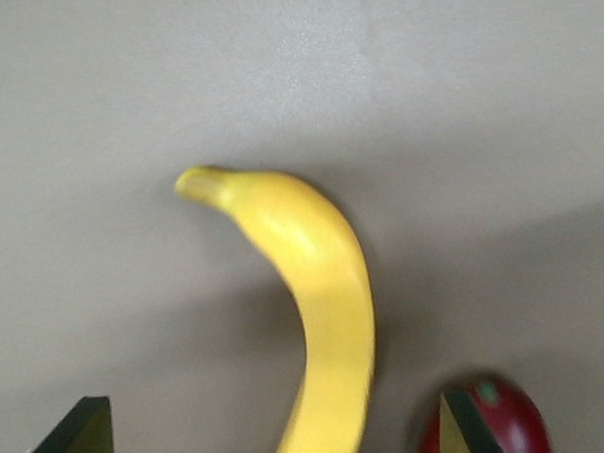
Query: Please verify whether the lens is less than 140 mm from the banana @ column 318, row 319. Answer yes or no.
Result: No.
Query: Report the depth value at the spot at pixel column 564, row 381. (Unit: millimeters) No need to be exact.
Result: 283
Query: I'd like the distance from the camera to the spot at pixel column 505, row 413. (Unit: millimeters) No need to be exact.
Result: 247
Query: depth from camera for the spot at pixel column 537, row 256
(Unit: millimeters) No need to be exact.
Result: 270
Query: Where along the depth axis is the spot at pixel column 376, row 176, counting from the camera? (Unit: millimeters) No need to be exact.
Result: 266
Query: Now find how far the banana @ column 318, row 319 is from the spot at pixel column 564, row 381. (Unit: millimeters) No need to be exact.
Result: 137
Query: Measure the spot at pixel column 53, row 189 to the spot at pixel column 537, row 256, straight line. (Unit: millimeters) No need to be exact.
Result: 238
Query: Is the camera more than 600 mm away from the spot at pixel column 475, row 364? Answer yes or no.
Result: No.
